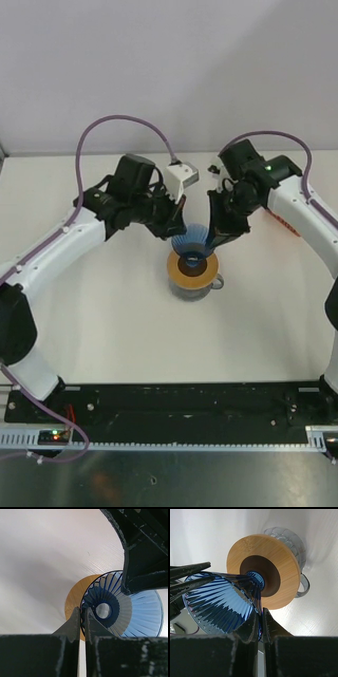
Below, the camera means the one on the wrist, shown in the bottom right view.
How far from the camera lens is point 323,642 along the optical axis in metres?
0.031

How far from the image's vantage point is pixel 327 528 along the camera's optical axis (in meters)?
0.217

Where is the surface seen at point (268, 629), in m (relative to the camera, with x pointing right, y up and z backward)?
(0.009, -0.022, -0.084)

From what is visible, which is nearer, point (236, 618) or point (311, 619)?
point (236, 618)

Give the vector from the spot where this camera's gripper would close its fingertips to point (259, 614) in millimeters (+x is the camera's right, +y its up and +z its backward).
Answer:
(-4, -1, 32)

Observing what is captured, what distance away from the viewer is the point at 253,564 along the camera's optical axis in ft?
0.631

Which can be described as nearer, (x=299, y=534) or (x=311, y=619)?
(x=299, y=534)

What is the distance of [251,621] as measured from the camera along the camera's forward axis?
98 mm

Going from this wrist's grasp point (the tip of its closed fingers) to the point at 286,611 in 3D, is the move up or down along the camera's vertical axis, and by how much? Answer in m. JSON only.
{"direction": "down", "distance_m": 0.031}

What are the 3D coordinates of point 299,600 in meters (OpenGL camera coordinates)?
(0.107, -0.018, -0.316)

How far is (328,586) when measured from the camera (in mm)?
264

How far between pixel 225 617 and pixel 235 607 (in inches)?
0.78

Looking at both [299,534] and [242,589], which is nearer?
[242,589]

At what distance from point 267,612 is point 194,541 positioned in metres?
0.356

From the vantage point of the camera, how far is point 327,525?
21.5 cm

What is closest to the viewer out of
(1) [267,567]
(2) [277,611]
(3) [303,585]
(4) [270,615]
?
(4) [270,615]

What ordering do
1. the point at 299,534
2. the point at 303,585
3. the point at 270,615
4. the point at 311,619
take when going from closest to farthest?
the point at 270,615
the point at 299,534
the point at 303,585
the point at 311,619

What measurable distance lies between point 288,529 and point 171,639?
263mm

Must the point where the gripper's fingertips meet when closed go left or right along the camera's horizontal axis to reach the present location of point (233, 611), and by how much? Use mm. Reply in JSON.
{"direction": "left", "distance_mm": 37}

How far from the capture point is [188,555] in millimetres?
435

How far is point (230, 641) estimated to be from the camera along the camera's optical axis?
33mm

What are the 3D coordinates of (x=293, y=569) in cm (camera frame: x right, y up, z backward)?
(5.1, 3.0, -17.4)

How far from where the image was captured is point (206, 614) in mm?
186

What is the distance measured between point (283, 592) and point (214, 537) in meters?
0.245

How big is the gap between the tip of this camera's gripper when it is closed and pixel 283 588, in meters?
0.063

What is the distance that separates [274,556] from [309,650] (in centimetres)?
16.0

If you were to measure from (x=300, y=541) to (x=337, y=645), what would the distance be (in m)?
0.251
